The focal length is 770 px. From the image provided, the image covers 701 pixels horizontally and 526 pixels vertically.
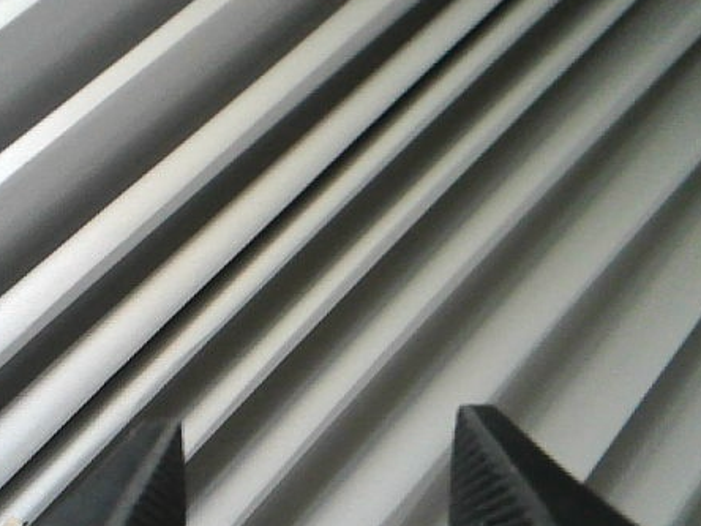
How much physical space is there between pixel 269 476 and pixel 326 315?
18.9 centimetres

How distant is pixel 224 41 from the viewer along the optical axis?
93.5cm

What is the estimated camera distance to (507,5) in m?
1.103

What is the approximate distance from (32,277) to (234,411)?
0.826 feet

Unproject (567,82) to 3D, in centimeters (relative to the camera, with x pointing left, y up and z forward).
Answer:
(-30.7, 25.5, 111.1)

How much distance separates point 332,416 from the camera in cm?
86.4

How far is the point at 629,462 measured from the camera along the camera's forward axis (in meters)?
1.016

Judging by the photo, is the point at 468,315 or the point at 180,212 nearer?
the point at 180,212

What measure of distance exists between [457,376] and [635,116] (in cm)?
50.3

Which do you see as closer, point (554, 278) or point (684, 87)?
point (554, 278)

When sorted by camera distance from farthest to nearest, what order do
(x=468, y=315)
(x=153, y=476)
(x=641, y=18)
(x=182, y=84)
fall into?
(x=641, y=18)
(x=468, y=315)
(x=182, y=84)
(x=153, y=476)

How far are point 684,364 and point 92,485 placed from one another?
1.098 metres

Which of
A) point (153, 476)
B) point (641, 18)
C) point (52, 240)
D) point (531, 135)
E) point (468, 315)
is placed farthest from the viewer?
point (641, 18)

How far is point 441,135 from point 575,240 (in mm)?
229

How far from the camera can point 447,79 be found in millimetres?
1006

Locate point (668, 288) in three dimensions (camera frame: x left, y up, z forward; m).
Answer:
(-0.431, -0.034, 1.066)

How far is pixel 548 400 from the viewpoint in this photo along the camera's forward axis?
992 mm

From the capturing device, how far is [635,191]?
1080mm

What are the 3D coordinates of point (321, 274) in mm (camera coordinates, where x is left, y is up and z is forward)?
(34, -13, 901)

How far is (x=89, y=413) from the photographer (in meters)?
0.787

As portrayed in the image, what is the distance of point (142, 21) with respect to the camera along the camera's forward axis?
938 millimetres

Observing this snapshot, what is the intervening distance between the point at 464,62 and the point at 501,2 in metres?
0.148

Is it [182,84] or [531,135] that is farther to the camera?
[531,135]
